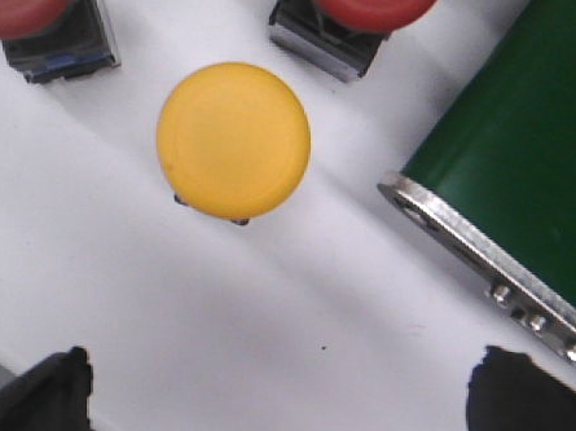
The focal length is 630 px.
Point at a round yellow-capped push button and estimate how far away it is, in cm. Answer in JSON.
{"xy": [233, 128], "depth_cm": 15.6}
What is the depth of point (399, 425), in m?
0.244
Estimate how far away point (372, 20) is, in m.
0.157
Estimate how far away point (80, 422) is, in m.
0.114
